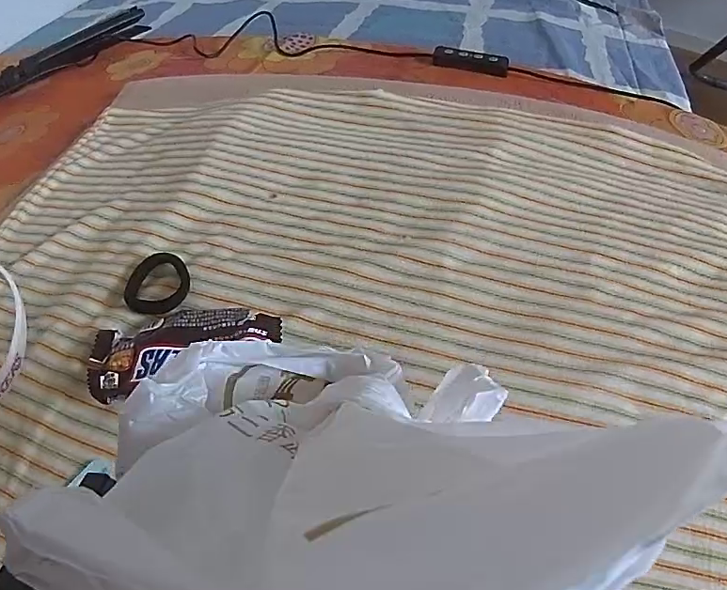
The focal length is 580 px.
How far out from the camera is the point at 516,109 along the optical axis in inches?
15.38

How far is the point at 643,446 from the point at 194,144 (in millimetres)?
345

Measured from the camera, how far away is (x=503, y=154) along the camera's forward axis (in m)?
0.352

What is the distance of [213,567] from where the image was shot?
0.226 ft

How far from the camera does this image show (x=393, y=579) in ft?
0.219

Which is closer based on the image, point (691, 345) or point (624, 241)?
point (691, 345)

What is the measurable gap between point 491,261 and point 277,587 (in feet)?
0.795

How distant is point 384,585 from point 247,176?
303 mm

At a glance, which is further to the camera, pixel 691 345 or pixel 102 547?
pixel 691 345

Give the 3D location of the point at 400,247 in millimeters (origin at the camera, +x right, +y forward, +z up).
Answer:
(19, 295, 24)

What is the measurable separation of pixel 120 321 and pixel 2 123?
376 millimetres

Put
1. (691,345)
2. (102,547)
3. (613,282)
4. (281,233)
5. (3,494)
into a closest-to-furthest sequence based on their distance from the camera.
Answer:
(102,547), (3,494), (691,345), (613,282), (281,233)

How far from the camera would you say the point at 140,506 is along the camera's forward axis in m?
0.082

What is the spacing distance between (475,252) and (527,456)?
8.50 inches

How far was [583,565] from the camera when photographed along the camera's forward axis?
0.065 meters

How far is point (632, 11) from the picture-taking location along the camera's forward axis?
68.6 cm

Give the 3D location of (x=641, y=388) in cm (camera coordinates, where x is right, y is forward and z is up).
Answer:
(12.5, 23.5, -3.9)

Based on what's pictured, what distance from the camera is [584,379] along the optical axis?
0.239 meters

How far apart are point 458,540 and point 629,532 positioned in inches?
0.95

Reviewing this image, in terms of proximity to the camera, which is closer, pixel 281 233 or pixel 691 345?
pixel 691 345

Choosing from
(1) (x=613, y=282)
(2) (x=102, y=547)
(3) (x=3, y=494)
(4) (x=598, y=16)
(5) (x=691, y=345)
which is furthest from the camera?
(4) (x=598, y=16)

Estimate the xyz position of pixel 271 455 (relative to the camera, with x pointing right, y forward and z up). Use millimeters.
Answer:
(-15, 95, -27)

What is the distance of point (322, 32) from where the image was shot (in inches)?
24.64
